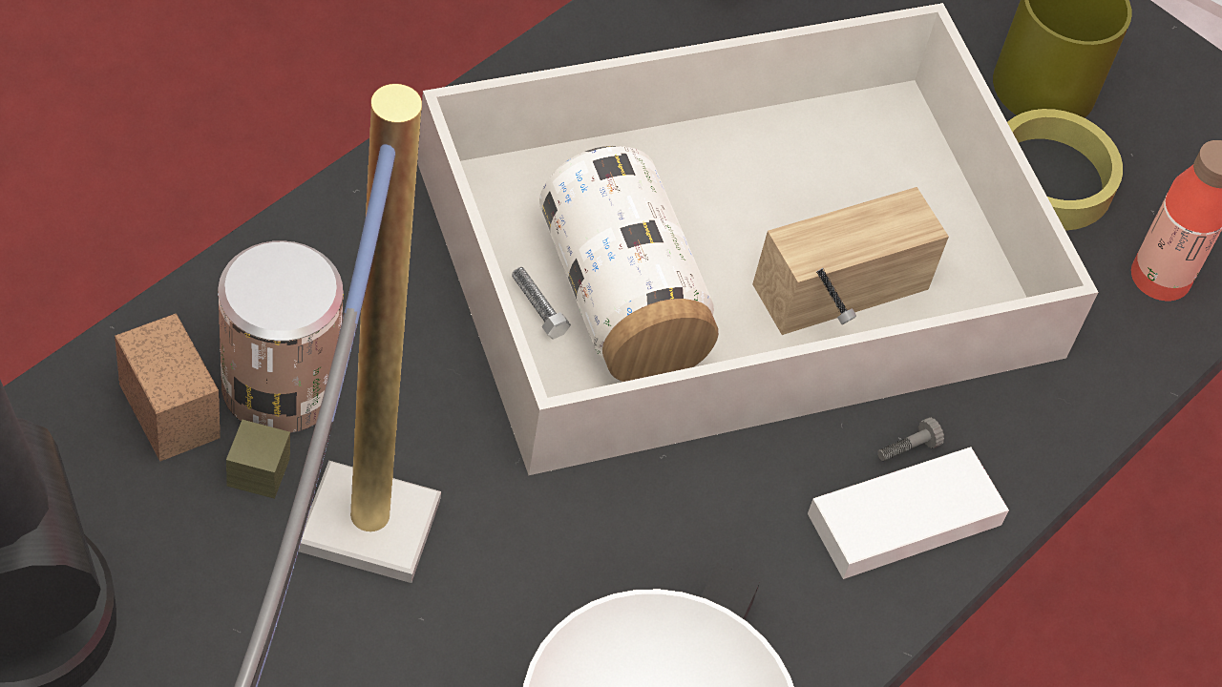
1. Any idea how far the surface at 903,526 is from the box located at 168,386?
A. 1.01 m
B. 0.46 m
B. 0.46 m
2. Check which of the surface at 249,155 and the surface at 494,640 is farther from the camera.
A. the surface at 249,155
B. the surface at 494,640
A. the surface at 249,155
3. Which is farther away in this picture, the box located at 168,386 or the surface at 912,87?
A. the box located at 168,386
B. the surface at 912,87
B. the surface at 912,87
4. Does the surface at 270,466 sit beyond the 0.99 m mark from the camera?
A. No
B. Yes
B. Yes
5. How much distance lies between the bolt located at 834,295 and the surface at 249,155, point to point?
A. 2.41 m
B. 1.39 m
B. 1.39 m
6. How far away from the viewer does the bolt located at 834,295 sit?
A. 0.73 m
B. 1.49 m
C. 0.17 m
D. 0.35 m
B. 1.49 m
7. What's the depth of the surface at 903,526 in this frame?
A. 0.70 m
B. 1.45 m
B. 1.45 m
